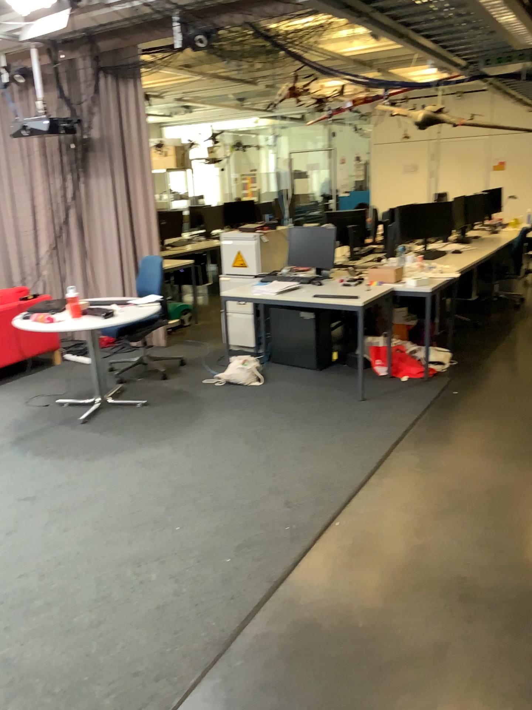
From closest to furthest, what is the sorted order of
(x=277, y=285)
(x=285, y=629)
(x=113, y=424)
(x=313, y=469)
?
(x=285, y=629)
(x=313, y=469)
(x=113, y=424)
(x=277, y=285)

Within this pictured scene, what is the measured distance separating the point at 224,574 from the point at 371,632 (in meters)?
0.65

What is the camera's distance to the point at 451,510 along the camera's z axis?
9.21 ft

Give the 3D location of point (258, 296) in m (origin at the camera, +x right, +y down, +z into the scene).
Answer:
(-0.05, -0.38, 4.47)

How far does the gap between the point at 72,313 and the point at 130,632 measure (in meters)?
2.53

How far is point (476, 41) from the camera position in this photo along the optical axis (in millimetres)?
2861

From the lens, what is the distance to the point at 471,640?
2.04 metres

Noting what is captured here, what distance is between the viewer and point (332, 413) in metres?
4.04

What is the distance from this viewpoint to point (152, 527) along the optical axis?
9.18 ft

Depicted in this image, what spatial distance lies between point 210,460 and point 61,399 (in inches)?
64.1

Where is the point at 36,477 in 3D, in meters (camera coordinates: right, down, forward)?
(-1.29, 0.73, 3.33)

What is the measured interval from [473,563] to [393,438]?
4.00 ft

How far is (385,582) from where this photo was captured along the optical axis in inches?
92.0

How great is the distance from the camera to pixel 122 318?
13.1ft

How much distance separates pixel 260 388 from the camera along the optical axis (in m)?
4.56

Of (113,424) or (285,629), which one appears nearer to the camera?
(285,629)

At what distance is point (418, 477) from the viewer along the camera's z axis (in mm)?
3123

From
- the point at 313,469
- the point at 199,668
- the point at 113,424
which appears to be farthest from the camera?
the point at 113,424

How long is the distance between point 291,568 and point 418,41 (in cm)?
251

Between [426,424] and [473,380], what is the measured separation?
935 millimetres

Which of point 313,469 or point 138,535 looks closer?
point 138,535

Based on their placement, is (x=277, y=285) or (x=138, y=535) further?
(x=277, y=285)

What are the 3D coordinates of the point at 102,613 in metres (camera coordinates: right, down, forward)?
(-0.62, 1.01, 2.25)
